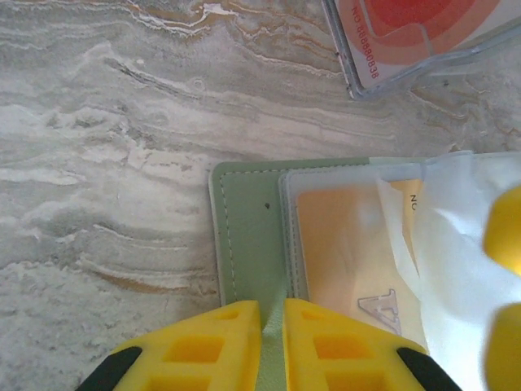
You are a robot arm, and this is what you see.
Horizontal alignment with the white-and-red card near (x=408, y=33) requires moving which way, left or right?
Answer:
right
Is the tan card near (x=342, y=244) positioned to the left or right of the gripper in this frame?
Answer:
right
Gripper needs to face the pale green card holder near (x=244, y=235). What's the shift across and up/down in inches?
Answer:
left 0.3 in; up 0.8 in
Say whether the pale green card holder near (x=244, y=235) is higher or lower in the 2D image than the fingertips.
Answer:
higher
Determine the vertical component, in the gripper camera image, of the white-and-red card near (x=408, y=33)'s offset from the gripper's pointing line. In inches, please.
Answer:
up 3.0 in
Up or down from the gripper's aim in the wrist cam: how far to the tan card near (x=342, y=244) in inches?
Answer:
up 0.5 in
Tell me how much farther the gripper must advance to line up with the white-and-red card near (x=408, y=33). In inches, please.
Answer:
2.0 in
